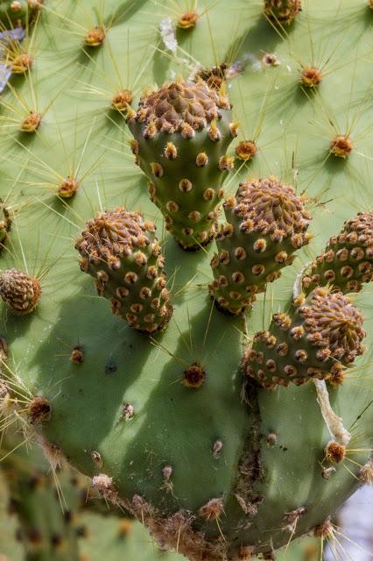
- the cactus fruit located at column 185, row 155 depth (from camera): 29 centimeters
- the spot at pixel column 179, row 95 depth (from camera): 29 centimeters
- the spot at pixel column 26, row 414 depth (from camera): 34 centimeters
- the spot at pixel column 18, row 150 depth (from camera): 38 centimeters
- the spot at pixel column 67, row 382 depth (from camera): 34 centimeters
